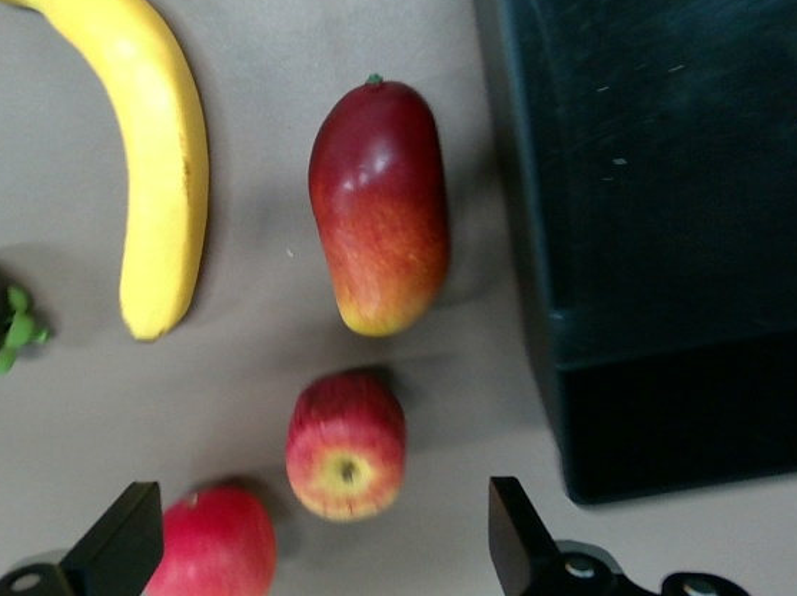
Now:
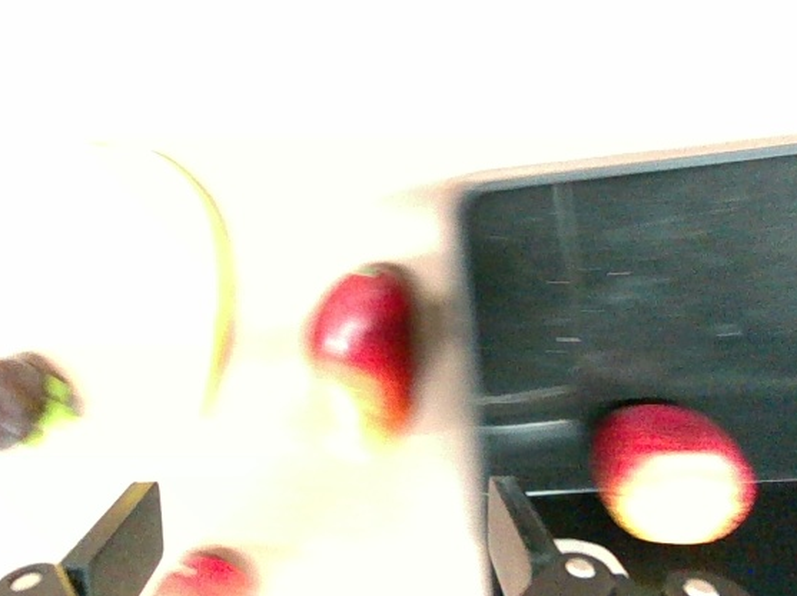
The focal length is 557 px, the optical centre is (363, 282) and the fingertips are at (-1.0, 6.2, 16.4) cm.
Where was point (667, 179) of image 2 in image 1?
out of view
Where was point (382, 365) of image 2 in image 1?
[407, 197]
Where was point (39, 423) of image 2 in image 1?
out of view
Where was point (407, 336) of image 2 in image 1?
[433, 160]
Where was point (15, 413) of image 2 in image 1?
out of view
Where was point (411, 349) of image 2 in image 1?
[440, 178]
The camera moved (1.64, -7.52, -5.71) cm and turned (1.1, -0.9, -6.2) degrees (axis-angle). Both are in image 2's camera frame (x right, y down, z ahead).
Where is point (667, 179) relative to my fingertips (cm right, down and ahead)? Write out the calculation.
Same point in image 1: out of view, so can't triangulate
Depth ≈ 30.1 cm
Right of the camera ≈ 16.6 cm
Down from the camera ≈ -5.6 cm
Offset = (right, down, depth) - fingertips = (16.6, -5.6, 30.1) - (-1.0, 6.2, 16.4) = (17.6, -11.8, 13.7) cm
If I closed now, would that point be between the fingertips? no
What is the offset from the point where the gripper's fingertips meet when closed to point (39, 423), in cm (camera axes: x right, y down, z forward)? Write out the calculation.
Same point in image 1: out of view, so can't triangulate
Depth ≈ 34.5 cm
Right of the camera ≈ -20.3 cm
Down from the camera ≈ 8.9 cm
Offset = (right, down, depth) - fingertips = (-20.3, 8.9, 34.5) - (-1.0, 6.2, 16.4) = (-19.3, 2.7, 18.1) cm
If I closed now, would that point be between the fingertips? no
